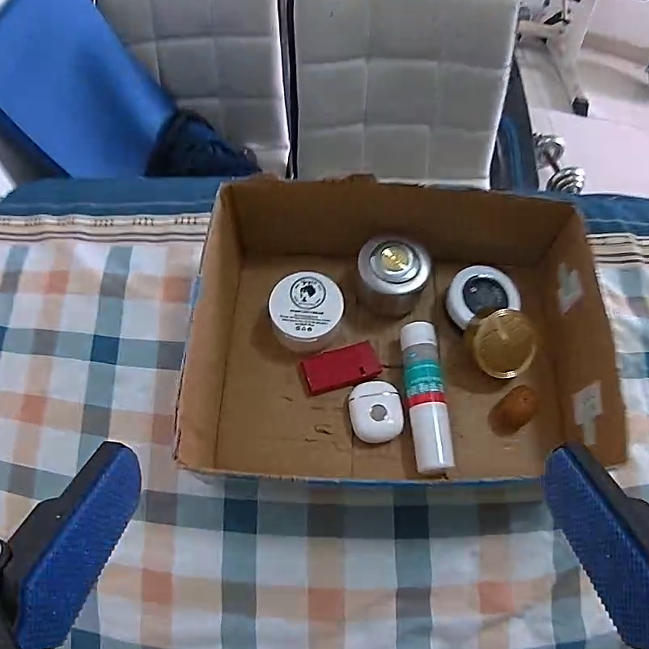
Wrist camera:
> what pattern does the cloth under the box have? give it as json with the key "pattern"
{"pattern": "checked plaid"}
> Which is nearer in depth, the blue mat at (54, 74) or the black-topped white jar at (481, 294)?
The black-topped white jar
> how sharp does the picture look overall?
a bit soft and grainy
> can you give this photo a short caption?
small household items in an open box
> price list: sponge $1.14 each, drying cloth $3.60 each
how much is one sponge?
one sponge costs $1.14.
